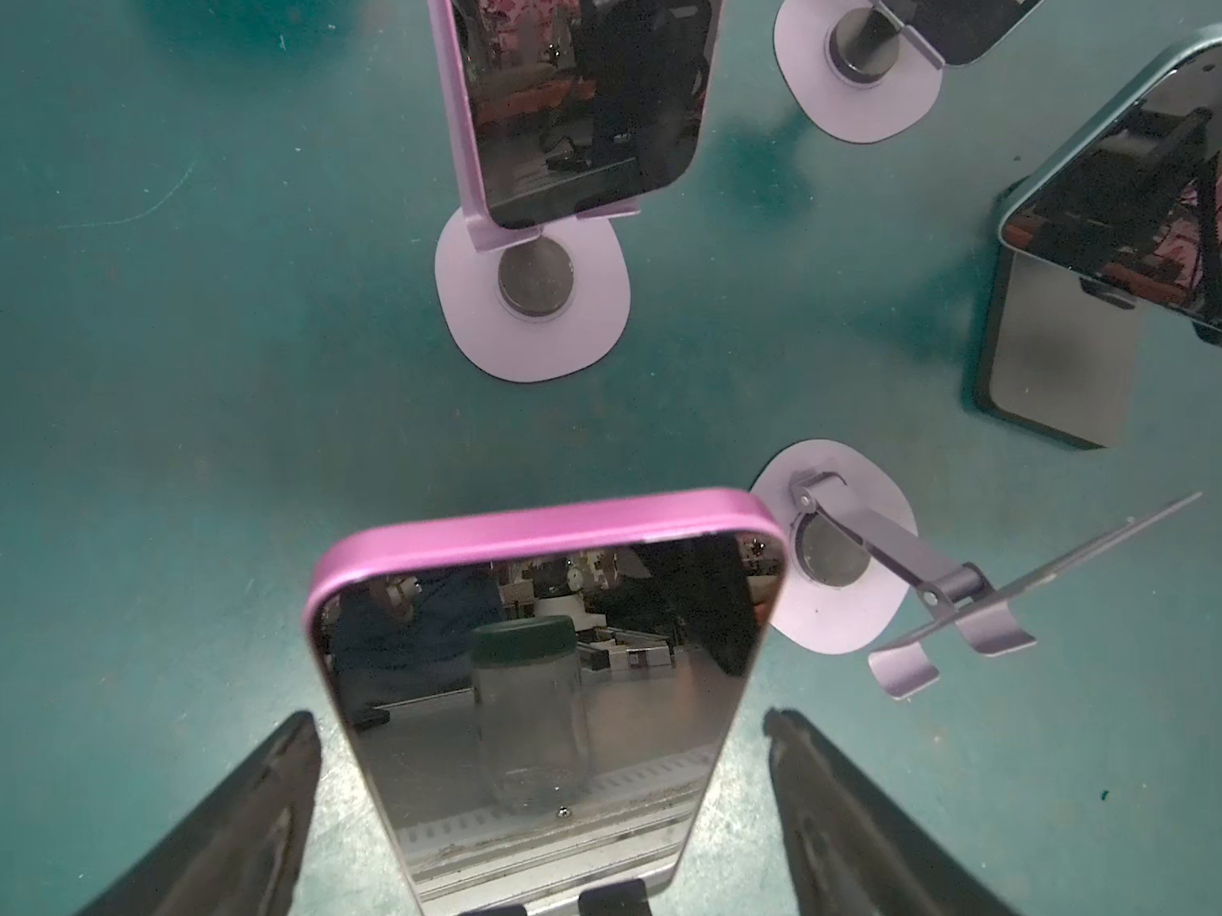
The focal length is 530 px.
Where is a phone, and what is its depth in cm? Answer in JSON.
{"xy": [542, 702], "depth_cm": 9.1}
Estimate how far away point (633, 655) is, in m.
0.086
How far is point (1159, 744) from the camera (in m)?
0.243
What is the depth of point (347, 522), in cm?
21.8
